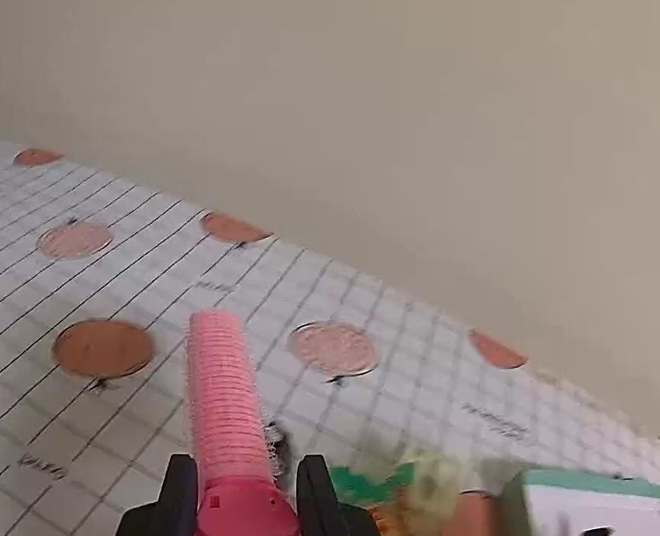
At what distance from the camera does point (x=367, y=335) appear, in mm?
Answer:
That's 401 millimetres.
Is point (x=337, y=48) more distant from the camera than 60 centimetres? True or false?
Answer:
false
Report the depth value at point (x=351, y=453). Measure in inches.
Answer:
It's 11.6 inches away.
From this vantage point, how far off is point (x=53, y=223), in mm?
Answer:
Around 409 millimetres.
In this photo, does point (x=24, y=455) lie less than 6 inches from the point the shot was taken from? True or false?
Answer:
false
